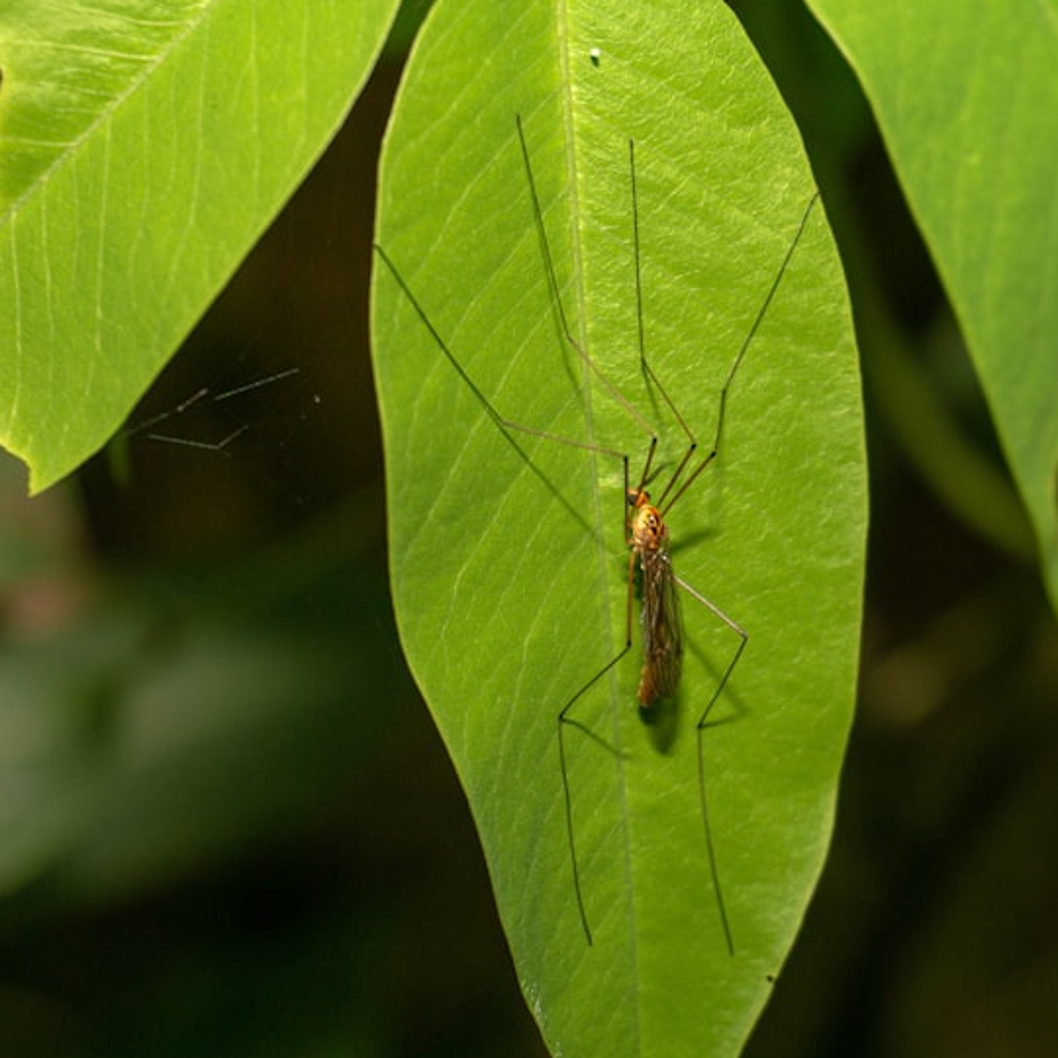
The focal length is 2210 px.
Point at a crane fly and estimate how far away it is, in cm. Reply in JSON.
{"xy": [639, 514], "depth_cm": 14.2}
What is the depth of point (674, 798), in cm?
14.3
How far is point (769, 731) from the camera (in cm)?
14.1
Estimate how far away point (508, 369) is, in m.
0.138
